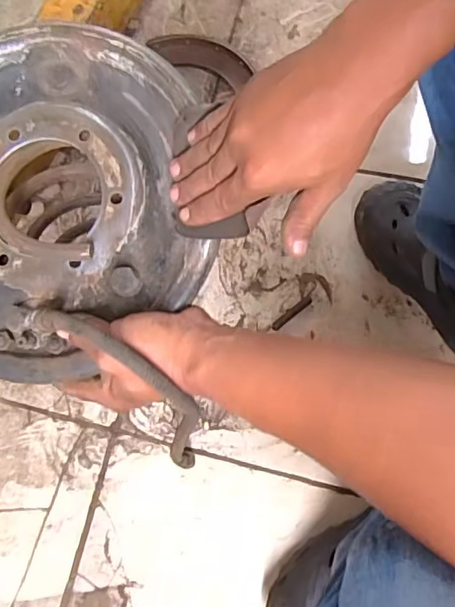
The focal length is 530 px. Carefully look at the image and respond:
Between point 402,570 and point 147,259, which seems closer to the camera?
point 402,570

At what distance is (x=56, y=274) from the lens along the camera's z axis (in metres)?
0.389

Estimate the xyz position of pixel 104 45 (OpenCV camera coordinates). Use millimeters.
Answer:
(-93, -196, 385)

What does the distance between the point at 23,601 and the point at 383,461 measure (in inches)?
20.40

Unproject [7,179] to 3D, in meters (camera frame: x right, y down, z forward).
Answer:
(-0.168, -0.095, 0.392)

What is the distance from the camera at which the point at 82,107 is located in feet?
1.300

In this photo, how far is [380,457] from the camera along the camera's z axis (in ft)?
0.810

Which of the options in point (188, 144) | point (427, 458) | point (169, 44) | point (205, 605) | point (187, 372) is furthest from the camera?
point (169, 44)

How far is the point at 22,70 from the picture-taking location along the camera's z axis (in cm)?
40.3

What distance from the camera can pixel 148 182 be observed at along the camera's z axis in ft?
1.305

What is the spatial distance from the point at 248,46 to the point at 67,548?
0.723 m

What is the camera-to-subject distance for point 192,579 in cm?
59.3

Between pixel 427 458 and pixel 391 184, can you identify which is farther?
pixel 391 184

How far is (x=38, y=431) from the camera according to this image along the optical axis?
2.086 feet

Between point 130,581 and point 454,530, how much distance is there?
1.543 ft

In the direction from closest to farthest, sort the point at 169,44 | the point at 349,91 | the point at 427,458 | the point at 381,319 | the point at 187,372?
the point at 427,458 < the point at 349,91 < the point at 187,372 < the point at 381,319 < the point at 169,44

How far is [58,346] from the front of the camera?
1.248ft

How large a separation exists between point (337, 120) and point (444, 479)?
183mm

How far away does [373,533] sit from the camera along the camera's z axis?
10.88 inches

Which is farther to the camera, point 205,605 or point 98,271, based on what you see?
point 205,605

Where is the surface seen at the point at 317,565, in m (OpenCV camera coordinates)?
(0.089, 0.258, 0.542)

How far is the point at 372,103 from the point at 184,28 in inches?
24.44

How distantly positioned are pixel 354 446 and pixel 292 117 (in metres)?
0.174
